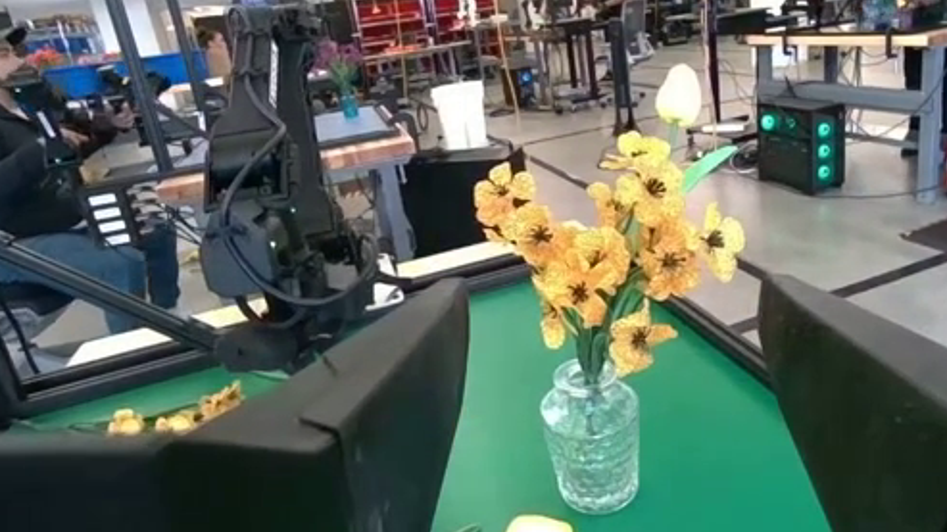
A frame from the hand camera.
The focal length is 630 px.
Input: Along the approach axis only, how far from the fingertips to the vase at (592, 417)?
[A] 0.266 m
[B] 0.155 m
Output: [A] 0.266 m
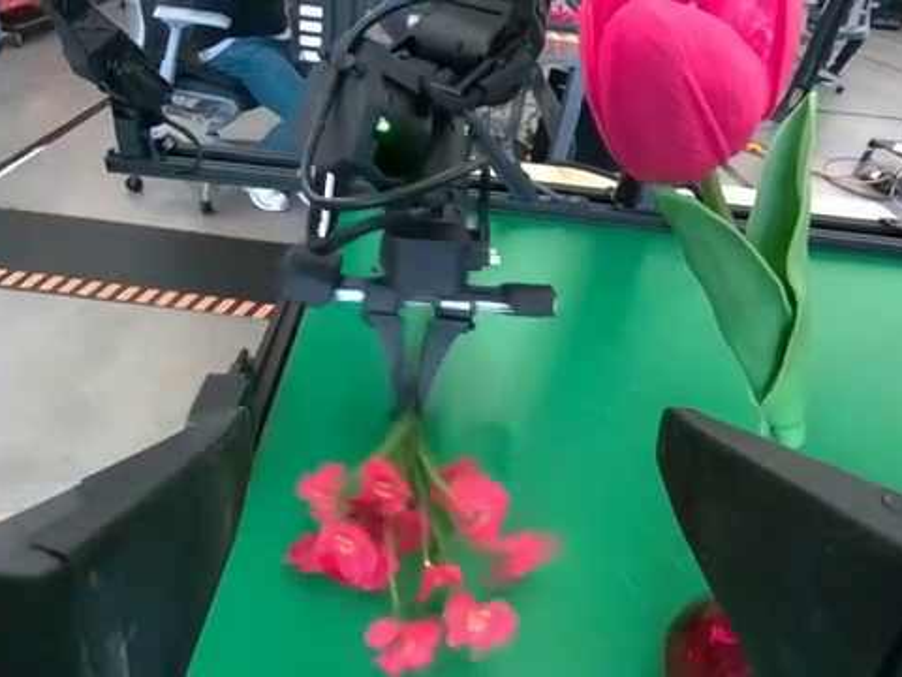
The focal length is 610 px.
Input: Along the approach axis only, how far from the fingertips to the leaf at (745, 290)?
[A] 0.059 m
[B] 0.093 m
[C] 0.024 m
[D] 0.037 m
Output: [A] 0.059 m
